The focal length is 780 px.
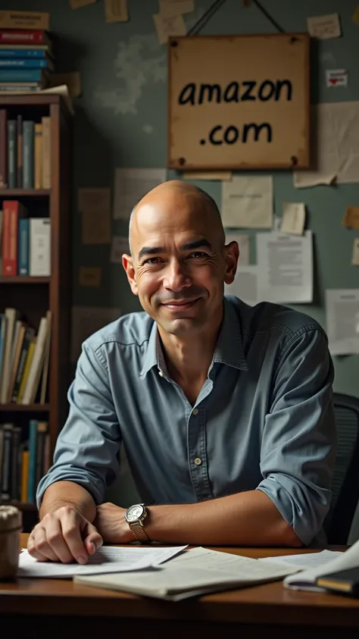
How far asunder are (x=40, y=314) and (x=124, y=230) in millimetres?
478

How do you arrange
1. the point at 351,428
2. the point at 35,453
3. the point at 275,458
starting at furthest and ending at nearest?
the point at 35,453
the point at 351,428
the point at 275,458

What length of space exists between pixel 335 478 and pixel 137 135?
174 centimetres

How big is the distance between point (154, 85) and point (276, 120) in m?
0.52

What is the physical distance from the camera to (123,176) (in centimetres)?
315

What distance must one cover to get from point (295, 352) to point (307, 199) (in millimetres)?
1528

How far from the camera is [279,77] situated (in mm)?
3064

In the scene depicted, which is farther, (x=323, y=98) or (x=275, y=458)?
(x=323, y=98)

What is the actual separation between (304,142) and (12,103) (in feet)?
3.69

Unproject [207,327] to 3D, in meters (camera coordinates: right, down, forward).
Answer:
(0.06, 0.02, 1.76)

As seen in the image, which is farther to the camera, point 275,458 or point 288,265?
point 288,265

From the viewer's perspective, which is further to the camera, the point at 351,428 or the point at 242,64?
the point at 242,64

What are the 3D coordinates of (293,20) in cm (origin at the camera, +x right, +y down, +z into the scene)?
(45, -118, 308)

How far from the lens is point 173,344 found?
176 cm

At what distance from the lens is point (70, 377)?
3105 mm

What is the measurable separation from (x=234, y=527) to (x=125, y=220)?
1938 mm

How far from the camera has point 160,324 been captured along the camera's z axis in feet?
5.67

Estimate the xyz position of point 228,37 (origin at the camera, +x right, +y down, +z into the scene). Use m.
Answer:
(0.19, -1.12, 3.08)

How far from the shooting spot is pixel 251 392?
1.71 m

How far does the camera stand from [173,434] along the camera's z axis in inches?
68.3

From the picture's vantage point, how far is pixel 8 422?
3055 millimetres

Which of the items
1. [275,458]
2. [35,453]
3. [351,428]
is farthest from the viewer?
[35,453]

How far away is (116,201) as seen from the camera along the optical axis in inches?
124
